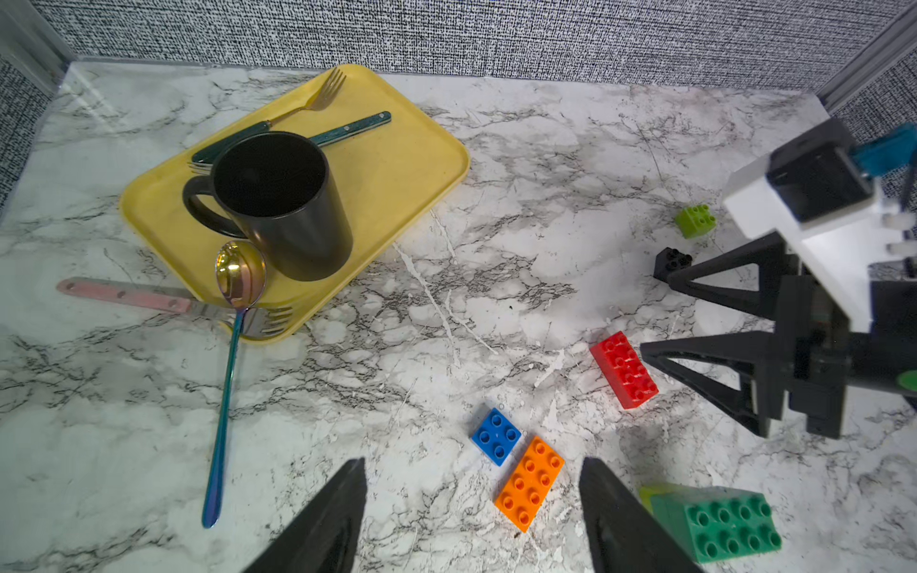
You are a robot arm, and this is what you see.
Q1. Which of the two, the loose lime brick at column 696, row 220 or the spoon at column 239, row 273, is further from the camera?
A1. I'd go with the loose lime brick.

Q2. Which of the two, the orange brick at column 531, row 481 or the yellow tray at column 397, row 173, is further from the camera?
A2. I'd go with the yellow tray.

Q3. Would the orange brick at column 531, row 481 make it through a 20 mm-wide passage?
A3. No

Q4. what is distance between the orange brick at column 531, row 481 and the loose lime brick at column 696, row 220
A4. Straight line: 33.9 cm.

